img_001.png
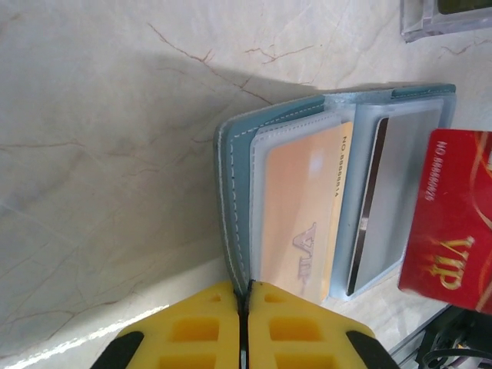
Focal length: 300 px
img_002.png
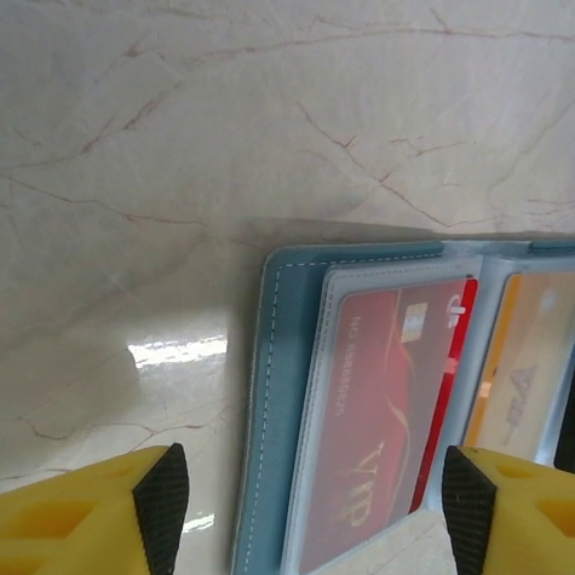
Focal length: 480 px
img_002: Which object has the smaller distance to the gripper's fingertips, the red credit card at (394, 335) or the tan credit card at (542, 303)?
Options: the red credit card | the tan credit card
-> the red credit card
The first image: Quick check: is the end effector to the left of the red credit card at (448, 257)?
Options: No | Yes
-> Yes
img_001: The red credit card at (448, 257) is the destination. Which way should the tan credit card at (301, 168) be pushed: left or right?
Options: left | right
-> right
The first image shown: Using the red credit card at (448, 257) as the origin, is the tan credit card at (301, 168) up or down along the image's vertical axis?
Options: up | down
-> up
